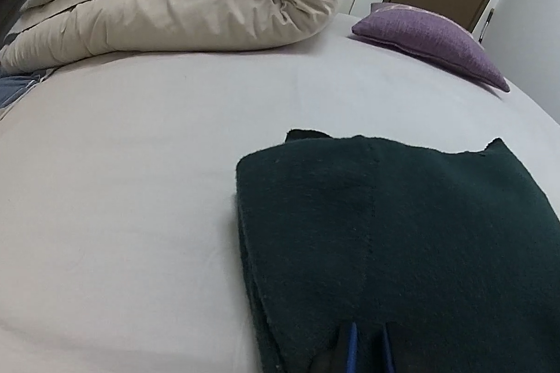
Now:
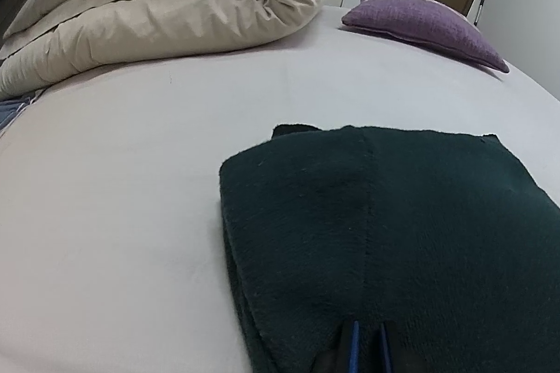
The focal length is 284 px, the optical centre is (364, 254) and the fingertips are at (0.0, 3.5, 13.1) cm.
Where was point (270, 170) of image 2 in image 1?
[283, 169]
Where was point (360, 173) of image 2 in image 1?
[363, 179]
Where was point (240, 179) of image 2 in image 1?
[255, 174]
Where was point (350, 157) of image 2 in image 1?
[354, 164]
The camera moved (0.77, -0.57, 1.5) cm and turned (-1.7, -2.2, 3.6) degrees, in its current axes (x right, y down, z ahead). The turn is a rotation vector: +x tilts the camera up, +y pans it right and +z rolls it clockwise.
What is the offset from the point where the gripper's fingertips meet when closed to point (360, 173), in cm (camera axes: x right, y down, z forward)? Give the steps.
Same point in image 1: (363, 179)
Lens distortion: small
With the camera's turn undone = (363, 179) rotated by (1.7, 2.2, -3.6) degrees = (369, 170)
Disparity in x = 369 - 360 = 9 px, too small to triangulate
Estimated depth ~ 15.0 cm
Right of the camera = (x - centre x) * depth / focal length = (360 - 364) * 15.0 / 284 = -0.2 cm
Down from the camera = (y - centre y) * depth / focal length = (173 - 254) * 15.0 / 284 = -4.3 cm
From the fingertips = (right, down, depth) - fingertips = (-0.2, -4.3, 15.0) - (0.0, 3.5, 13.1) = (-0.2, -7.8, 1.9) cm
Would the fingertips close on that exact spot? no
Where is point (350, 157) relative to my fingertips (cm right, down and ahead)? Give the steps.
Same point in image 1: (354, 164)
Lens distortion: small
With the camera's turn undone = (354, 164) rotated by (1.7, 2.2, -3.6) degrees = (359, 155)
Disparity in x = 359 - 350 = 9 px, too small to triangulate
Estimated depth ~ 15.4 cm
Right of the camera ~ -0.8 cm
Down from the camera ~ -5.5 cm
From the fingertips = (right, down, depth) - fingertips = (-0.8, -5.5, 15.4) - (0.0, 3.5, 13.1) = (-0.8, -9.0, 2.3) cm
Would the fingertips close on that exact spot? no
